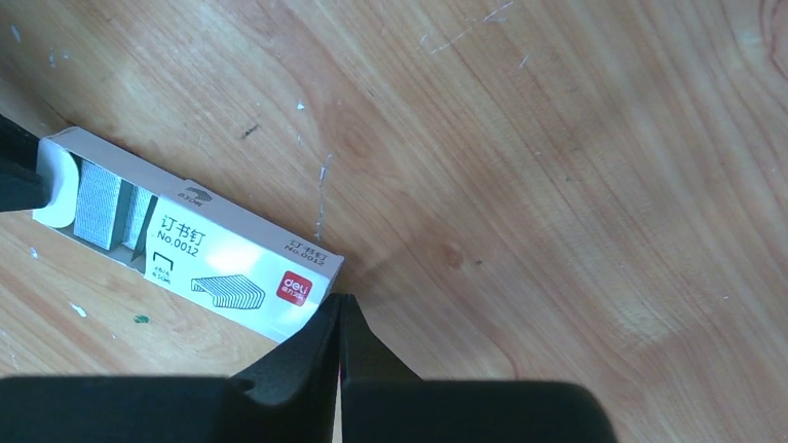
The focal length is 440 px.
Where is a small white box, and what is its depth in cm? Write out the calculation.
Pixel: (222, 257)
Endpoints: (37, 164), (318, 304)
Span in pixels = √((318 − 37)² + (304 − 164)²) = 314 px
Actual span ≈ 9.1 cm
Depth = focal length × actual span ÷ span in pixels = 440 × 9.1 ÷ 314 = 12.8 cm
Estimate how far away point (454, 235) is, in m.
0.136
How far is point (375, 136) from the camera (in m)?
0.124
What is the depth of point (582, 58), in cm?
10.9
